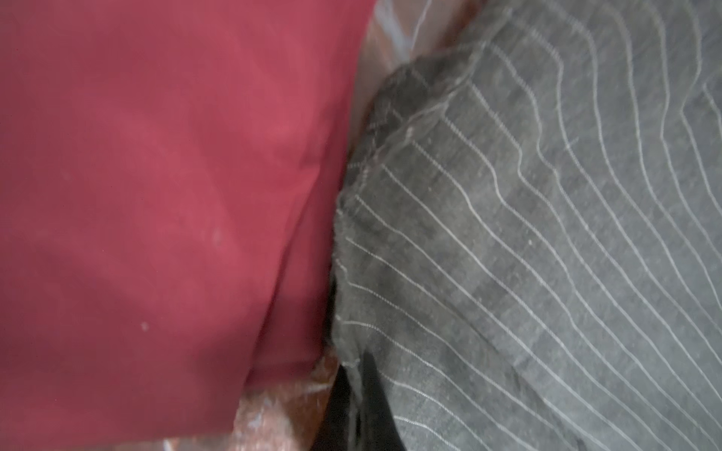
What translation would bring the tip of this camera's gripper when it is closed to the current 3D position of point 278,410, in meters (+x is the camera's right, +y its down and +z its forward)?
(-0.030, 0.014, 0.000)

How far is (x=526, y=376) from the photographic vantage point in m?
0.120

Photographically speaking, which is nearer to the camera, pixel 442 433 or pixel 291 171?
pixel 291 171

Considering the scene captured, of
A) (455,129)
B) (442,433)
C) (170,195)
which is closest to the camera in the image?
(170,195)

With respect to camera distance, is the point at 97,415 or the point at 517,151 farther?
the point at 517,151

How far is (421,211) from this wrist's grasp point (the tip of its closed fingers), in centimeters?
6.1

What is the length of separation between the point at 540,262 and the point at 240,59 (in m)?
0.129

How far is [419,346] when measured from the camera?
10.5 centimetres

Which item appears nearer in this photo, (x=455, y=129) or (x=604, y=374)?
(x=455, y=129)

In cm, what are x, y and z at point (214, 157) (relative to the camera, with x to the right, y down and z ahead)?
(-3.8, -1.6, 6.6)

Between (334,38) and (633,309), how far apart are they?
18.5 cm

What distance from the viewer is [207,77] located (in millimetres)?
62

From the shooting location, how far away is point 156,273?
6.2 cm

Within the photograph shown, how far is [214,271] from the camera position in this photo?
0.224 feet

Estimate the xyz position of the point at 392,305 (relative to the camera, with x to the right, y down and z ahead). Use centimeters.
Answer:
(1.3, 3.0, 10.2)

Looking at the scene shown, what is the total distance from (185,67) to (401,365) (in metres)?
0.114

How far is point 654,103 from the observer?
0.321ft

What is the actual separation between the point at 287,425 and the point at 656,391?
200mm

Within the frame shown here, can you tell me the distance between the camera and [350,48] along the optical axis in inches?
3.08

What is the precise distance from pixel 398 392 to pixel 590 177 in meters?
0.114

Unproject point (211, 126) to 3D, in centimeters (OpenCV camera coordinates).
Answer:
(-3.8, -2.3, 6.5)

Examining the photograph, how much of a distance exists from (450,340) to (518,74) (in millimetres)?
97

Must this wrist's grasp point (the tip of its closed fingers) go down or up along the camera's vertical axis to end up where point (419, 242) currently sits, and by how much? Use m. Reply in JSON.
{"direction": "up", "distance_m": 0.044}

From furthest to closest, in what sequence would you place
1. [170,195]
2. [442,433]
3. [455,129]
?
1. [442,433]
2. [455,129]
3. [170,195]

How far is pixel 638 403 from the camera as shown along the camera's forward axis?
5.52 inches

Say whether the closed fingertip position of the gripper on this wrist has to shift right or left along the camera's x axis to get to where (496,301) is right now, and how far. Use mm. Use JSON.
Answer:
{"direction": "right", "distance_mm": 60}

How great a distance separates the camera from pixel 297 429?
0.320 ft
